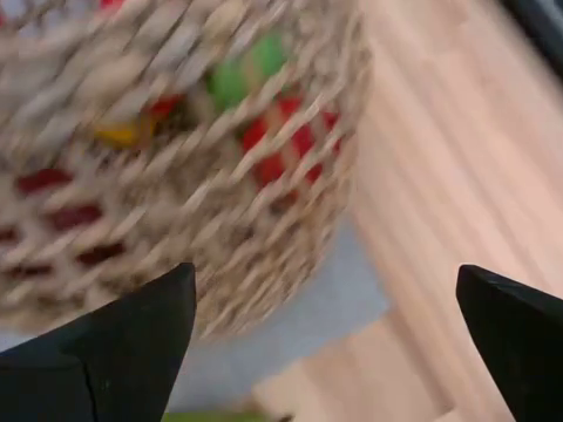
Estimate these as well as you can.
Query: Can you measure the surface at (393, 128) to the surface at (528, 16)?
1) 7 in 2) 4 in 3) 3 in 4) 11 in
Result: 1)
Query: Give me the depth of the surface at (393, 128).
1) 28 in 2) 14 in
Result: 2)
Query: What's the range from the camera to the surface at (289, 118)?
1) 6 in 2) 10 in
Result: 1)
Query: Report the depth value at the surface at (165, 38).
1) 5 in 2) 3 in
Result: 1)
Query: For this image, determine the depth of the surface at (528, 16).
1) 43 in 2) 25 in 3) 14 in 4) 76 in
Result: 3)
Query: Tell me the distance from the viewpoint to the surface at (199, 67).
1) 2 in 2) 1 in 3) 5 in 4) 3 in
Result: 3)
